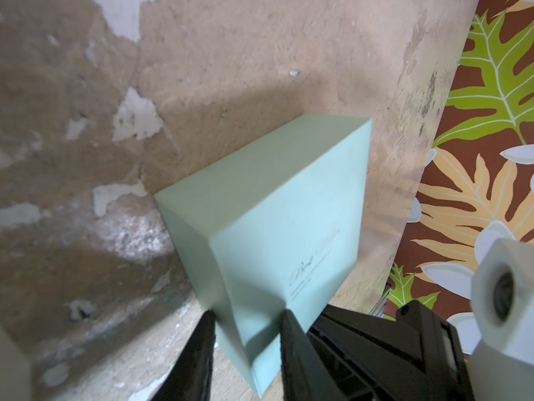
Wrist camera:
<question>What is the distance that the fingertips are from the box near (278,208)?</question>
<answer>0.054 m</answer>
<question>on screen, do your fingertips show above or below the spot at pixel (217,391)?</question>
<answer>above</answer>
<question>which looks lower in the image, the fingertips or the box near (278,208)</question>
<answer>the fingertips</answer>
